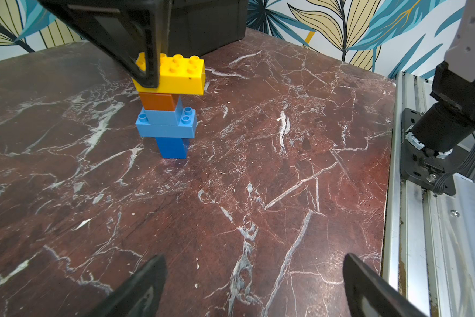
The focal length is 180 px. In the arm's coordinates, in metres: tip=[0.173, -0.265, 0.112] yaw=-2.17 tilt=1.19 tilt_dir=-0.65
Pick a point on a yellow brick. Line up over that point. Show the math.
Yellow brick: at (182, 72)
Spot straight below the gripper: (239, 290)
Offset right in the image: about -0.069 m
Offset up in the image: about 0.143 m
Image right, in the arm's axes = (cos(yaw), sin(yaw)) = (cos(-2.17), sin(-2.17)) = (-0.564, -0.826)
Image up, in the arm's axes = (-sin(yaw), cos(yaw)) = (0.826, -0.564)
Move = offset right * image right + offset up * image up = -0.069 * (-0.564, -0.826) + 0.143 * (0.826, -0.564) = (0.157, -0.024) m
Target = tip + move = (0.173, -0.265) + (0.157, -0.024) = (0.330, -0.289) m
Length of the move = sqrt(0.157^2 + (-0.024)^2) = 0.159 m
Lined up before the move (within 0.02 m)? 0.159 >= 0.02, so no
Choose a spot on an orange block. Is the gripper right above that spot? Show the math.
Orange block: at (155, 101)
Spot straight below the gripper: (239, 290)
Offset right in the image: about -0.101 m
Offset up in the image: about 0.141 m
Image right, in the arm's axes = (cos(yaw), sin(yaw)) = (cos(-2.17), sin(-2.17)) = (-0.564, -0.826)
Image up, in the arm's axes = (-sin(yaw), cos(yaw)) = (0.826, -0.564)
Move = offset right * image right + offset up * image up = -0.101 * (-0.564, -0.826) + 0.141 * (0.826, -0.564) = (0.173, 0.004) m
Target = tip + move = (0.173, -0.265) + (0.173, 0.004) = (0.346, -0.261) m
Length of the move = sqrt(0.173^2 + 0.004^2) = 0.173 m
Lined up (within 0.02 m)? 0.173 >= 0.02, so no
